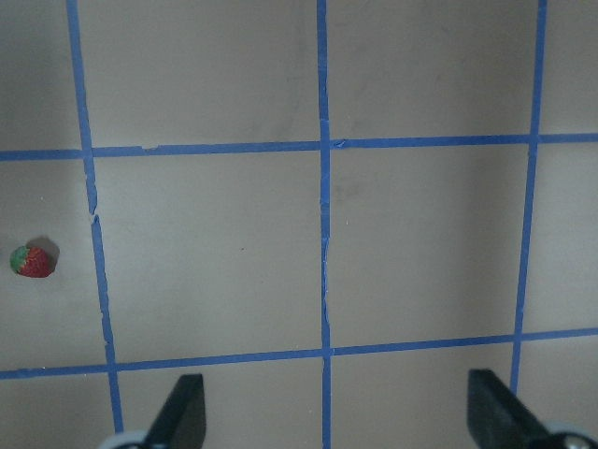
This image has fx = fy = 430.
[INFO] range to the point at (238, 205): 18 inches
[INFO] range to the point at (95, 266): 18 inches
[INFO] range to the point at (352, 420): 21 inches
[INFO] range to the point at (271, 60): 17 inches
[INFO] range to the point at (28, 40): 16 inches
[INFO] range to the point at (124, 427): 19 inches
